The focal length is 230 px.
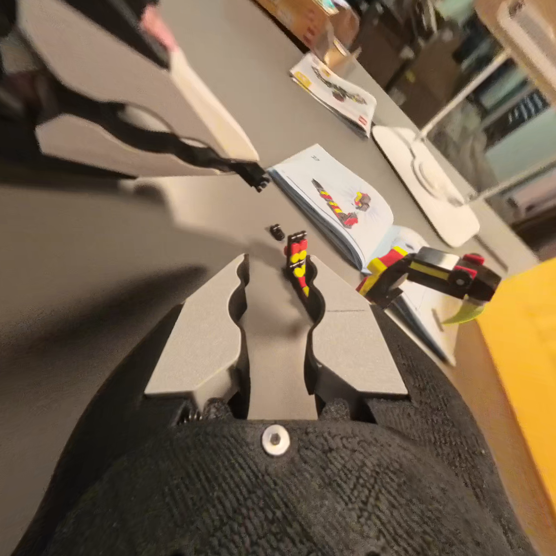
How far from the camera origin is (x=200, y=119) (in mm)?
109

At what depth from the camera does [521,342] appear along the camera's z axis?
9.76 inches

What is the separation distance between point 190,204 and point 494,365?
365 mm

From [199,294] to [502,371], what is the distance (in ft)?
1.12

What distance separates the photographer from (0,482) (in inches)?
3.54

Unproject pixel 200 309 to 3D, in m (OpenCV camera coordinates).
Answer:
(-0.031, 0.012, 0.092)

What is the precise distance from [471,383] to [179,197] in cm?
32.7

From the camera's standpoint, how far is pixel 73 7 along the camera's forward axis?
72mm

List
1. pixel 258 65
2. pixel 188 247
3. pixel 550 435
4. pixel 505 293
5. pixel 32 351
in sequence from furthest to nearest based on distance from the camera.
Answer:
pixel 258 65
pixel 505 293
pixel 550 435
pixel 188 247
pixel 32 351

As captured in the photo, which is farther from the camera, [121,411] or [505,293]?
[505,293]

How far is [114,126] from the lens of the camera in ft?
0.37

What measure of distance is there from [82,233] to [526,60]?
0.46 meters

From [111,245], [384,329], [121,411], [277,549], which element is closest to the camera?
[277,549]

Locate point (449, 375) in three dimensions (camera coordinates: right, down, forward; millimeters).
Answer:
(170, 97, 230)

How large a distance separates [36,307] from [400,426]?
0.16 m

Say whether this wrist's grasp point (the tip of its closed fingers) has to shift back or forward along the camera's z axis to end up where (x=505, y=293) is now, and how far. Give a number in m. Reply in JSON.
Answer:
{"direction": "forward", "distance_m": 0.112}

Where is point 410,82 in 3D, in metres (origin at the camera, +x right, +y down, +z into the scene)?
(1.179, -1.739, 2.080)

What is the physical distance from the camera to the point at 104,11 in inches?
2.89

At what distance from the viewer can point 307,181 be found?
23.5 centimetres

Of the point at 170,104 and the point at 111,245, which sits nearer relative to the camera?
the point at 170,104

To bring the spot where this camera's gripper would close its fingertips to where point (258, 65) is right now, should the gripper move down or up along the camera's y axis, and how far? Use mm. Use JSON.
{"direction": "up", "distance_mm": 251}

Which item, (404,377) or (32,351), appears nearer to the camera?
(404,377)

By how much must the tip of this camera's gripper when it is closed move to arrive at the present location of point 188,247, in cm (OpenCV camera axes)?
(-6.1, -0.7, 0.7)

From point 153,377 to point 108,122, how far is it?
0.387 feet

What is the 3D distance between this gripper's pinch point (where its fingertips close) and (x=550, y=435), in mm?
311

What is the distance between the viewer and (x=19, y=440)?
9.6 centimetres

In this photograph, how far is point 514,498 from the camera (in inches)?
8.06
